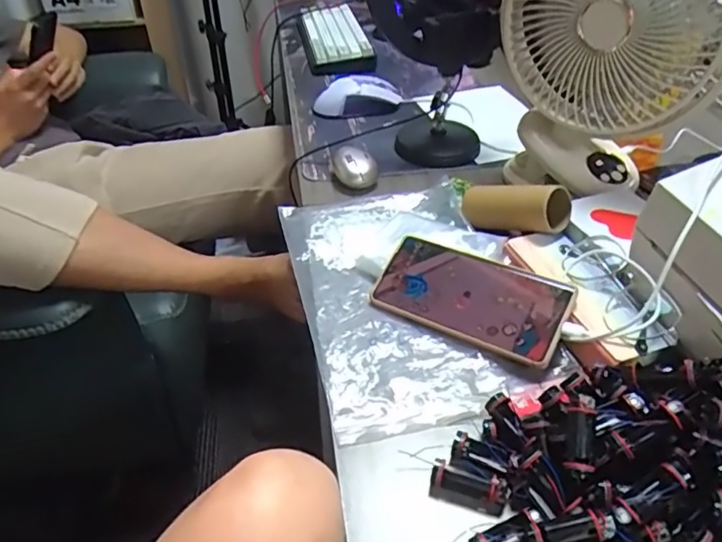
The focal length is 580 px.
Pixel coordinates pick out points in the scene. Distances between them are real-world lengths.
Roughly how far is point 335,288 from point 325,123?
36.0 centimetres

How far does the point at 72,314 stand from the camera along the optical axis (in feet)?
2.464

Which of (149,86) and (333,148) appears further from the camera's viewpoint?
(149,86)

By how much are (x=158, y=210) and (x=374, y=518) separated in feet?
2.858

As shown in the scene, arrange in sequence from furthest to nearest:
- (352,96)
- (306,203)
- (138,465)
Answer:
(138,465)
(352,96)
(306,203)

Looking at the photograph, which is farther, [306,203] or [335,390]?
[306,203]

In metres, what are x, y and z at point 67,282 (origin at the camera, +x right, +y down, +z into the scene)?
(-0.383, 0.016, 0.751)

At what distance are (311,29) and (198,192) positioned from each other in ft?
1.289

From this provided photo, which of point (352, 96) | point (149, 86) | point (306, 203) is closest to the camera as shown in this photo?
point (306, 203)

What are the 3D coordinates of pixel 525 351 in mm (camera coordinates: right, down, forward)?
(128, 62, 448)

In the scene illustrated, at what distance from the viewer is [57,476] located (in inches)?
41.73

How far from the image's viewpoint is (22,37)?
133.6 centimetres

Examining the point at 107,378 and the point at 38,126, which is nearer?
the point at 107,378

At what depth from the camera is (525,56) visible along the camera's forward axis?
59.3 centimetres

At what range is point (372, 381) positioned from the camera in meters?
0.449

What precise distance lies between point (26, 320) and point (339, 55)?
61.6 cm

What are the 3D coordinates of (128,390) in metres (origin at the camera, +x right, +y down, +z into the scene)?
(-0.407, 0.209, 1.007)

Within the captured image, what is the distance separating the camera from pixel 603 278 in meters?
0.485

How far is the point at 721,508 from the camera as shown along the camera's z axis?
0.319 meters

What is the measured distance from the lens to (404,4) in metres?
1.050

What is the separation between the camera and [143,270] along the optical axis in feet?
2.580

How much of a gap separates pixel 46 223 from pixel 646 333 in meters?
0.686

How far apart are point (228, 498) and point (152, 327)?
28.67 inches
